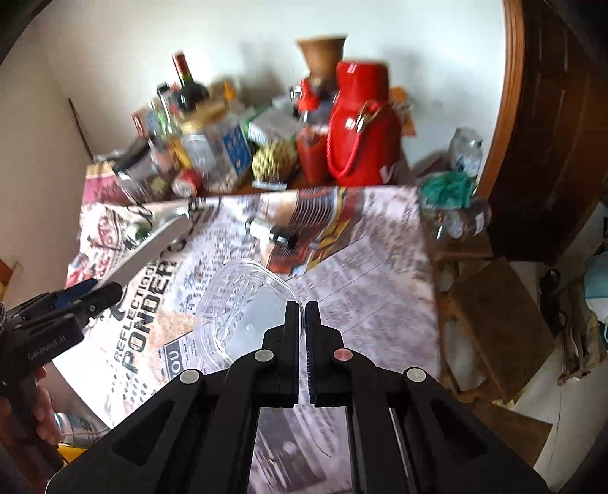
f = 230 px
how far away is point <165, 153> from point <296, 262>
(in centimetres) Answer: 37.5
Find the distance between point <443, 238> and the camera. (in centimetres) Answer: 55.7
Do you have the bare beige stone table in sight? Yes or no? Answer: No
